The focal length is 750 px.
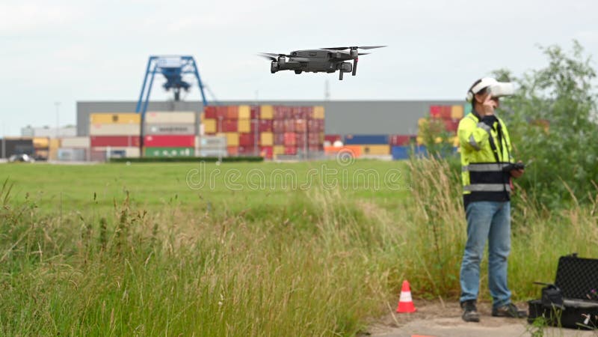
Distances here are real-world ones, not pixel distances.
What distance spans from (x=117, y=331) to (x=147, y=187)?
22.0 metres

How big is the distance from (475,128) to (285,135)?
6060 cm

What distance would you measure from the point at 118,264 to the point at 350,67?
364cm

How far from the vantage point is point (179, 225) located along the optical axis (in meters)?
6.88

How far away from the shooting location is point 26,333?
396cm

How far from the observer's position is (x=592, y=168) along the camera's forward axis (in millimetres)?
11602

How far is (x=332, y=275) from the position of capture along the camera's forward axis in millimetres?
6301

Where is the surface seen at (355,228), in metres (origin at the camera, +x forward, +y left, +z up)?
(9.80, -0.74, -0.79)

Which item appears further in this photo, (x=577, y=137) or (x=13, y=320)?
(x=577, y=137)

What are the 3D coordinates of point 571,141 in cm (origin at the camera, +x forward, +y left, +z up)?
(1152, -419, 41)

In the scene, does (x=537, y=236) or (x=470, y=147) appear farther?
(x=537, y=236)

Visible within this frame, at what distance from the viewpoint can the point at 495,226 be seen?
7.09 metres

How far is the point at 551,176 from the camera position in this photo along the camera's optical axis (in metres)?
11.7

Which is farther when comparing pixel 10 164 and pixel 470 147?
pixel 10 164

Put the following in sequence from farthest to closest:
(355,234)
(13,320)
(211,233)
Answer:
(355,234) > (211,233) > (13,320)

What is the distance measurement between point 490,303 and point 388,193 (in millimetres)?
14409

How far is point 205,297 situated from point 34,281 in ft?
3.68

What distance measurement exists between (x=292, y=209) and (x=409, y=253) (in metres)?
4.58

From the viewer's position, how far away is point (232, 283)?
500 cm

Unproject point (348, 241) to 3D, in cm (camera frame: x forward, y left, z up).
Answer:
(851, -56, -83)

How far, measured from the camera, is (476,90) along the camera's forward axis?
6.96 m

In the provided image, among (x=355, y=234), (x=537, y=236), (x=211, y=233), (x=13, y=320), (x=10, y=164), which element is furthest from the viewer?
(x=10, y=164)

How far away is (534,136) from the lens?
11766 mm
